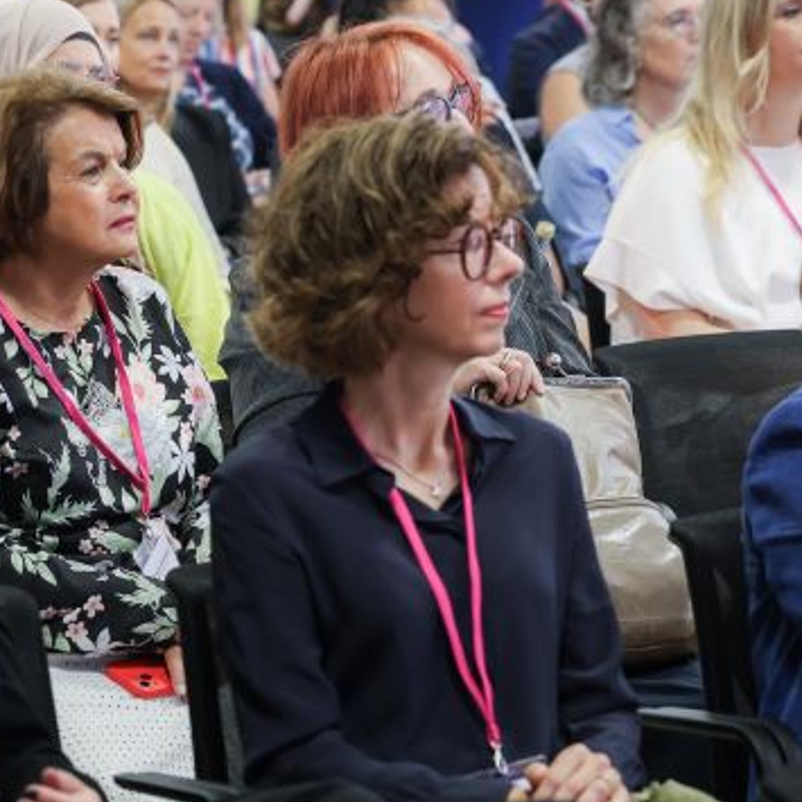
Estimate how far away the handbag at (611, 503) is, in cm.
336.5
